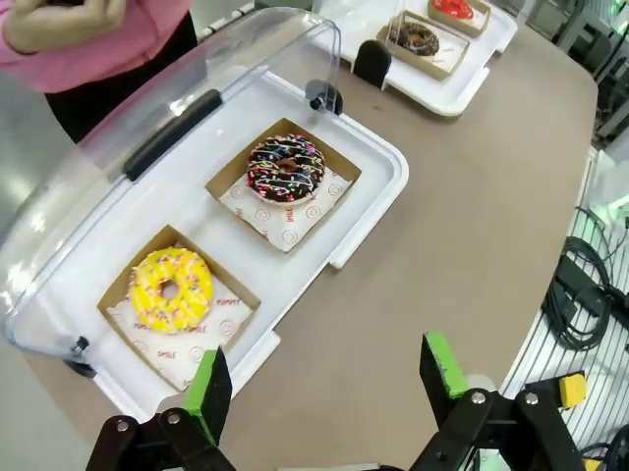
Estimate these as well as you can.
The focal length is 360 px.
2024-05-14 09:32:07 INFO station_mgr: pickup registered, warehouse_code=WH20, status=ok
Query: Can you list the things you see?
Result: I see donuts in cardboard trays, white display trays with clear lids, a brown table, a person in pink, black cables and my gripper's fingers.
Query: How far from the yellow donut at (x=170, y=288) is the spot at (x=458, y=76)? No need to be exact.
Result: 558 millimeters.
Query: Could you check if the spot at (x=458, y=76) is closer to the camera than 700 millimeters? Write 1 for yes and 0 for no.
Result: 1
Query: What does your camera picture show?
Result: It shows my gripper over a brown table where decorated donuts sit in cardboard trays on white bases with clear lids, while a person in pink stands nearby.
Query: How far is the yellow donut at (x=170, y=288) from where the picture was taken? No need to be exact.
Result: 361 millimeters.
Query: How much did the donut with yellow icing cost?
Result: Can't tell from the photo.
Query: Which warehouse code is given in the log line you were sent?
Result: The warehouse code is WH20.
